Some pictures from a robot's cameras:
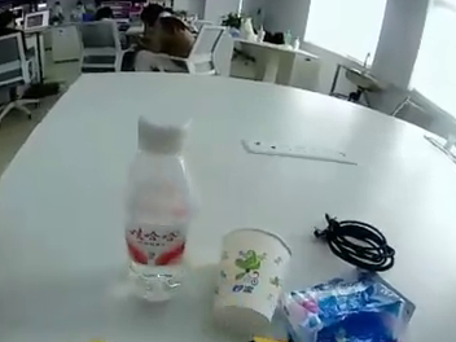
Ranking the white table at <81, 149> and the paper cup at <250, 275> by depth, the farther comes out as the white table.
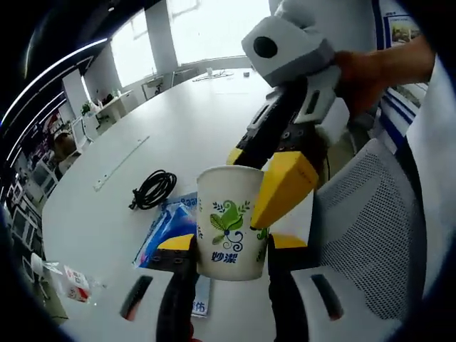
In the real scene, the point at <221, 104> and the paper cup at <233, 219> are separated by 62.7 cm, point to point.
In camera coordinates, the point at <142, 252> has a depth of 19.0 cm.
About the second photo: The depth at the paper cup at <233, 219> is 9.2 cm.
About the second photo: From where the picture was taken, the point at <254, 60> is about 11.7 cm away.
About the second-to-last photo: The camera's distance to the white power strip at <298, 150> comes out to 58.4 cm.
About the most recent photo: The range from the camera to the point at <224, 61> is 203.5 cm.
